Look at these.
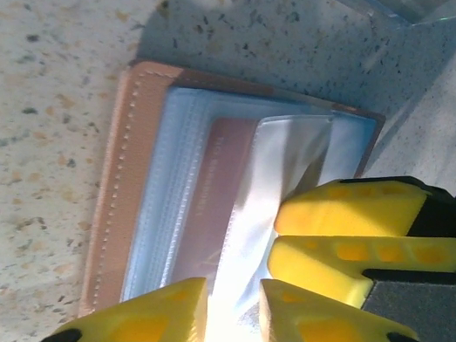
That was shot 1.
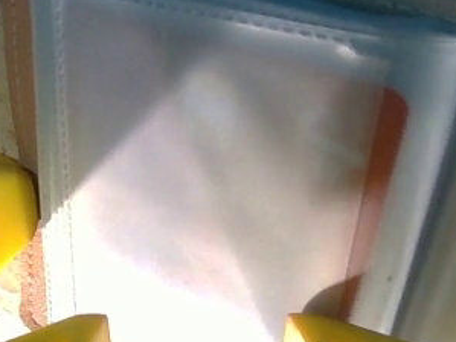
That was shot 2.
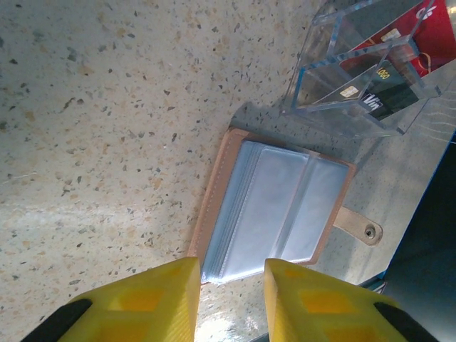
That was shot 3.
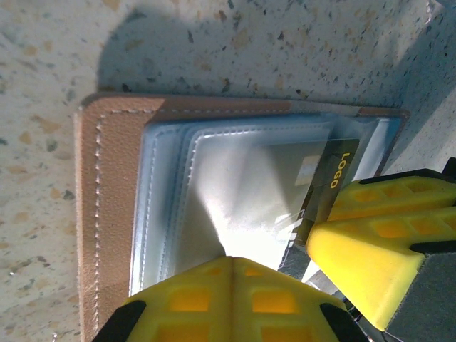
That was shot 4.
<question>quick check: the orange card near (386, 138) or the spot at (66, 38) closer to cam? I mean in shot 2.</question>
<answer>orange card near (386, 138)</answer>
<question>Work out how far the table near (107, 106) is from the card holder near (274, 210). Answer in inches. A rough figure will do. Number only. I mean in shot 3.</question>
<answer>5</answer>
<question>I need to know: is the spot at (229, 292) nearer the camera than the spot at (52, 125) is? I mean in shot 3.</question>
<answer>Nope</answer>
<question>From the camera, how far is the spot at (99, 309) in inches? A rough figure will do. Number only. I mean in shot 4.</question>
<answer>3</answer>
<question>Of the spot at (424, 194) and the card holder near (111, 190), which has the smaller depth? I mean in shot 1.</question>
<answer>card holder near (111, 190)</answer>
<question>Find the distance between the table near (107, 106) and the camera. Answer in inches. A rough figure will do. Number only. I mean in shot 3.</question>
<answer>4</answer>
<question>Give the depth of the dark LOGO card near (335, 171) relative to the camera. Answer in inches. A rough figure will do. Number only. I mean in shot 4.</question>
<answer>4</answer>
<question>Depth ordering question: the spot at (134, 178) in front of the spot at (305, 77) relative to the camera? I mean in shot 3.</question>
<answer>Yep</answer>
